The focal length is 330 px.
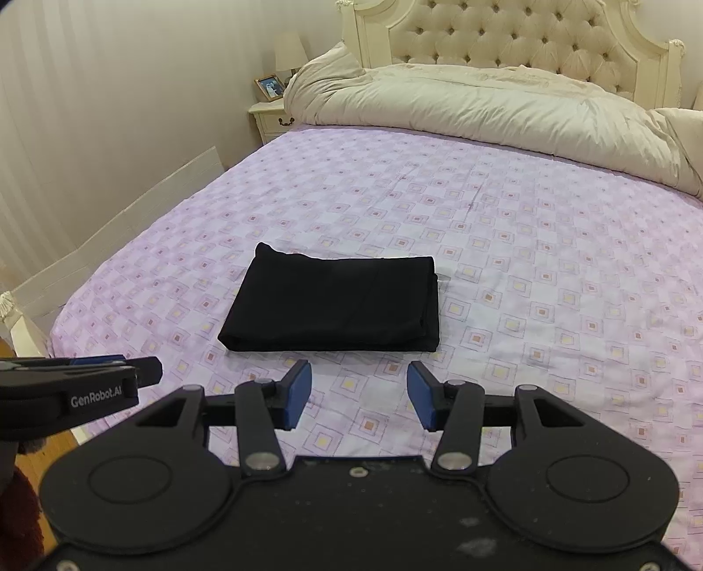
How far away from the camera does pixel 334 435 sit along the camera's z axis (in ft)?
1.10

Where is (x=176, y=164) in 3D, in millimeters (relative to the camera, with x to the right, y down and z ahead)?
(-976, -694, 1433)

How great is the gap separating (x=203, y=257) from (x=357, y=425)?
1.508ft

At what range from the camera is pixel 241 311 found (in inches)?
17.53

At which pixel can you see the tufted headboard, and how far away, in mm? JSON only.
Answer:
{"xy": [505, 39], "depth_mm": 1058}

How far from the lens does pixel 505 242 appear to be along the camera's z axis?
0.52 metres

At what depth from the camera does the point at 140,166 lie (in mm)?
1249

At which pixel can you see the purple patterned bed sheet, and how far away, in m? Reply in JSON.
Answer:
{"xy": [548, 281], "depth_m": 0.447}

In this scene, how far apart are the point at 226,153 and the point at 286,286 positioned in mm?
1632

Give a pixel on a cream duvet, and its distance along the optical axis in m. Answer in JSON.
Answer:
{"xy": [483, 110], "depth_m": 0.814}

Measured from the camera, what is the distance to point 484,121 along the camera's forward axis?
819 millimetres

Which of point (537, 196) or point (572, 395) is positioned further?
point (537, 196)

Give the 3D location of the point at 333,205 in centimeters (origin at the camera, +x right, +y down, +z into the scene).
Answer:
(-5.9, -18.8, 66.4)

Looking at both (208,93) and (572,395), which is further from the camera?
(208,93)

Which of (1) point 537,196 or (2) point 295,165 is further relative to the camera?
(2) point 295,165

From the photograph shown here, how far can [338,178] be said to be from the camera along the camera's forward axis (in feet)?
2.48

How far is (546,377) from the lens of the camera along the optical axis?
34.6cm

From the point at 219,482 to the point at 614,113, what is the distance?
1162 mm

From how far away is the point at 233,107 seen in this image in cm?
162.1

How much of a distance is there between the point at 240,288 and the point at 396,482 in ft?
1.54
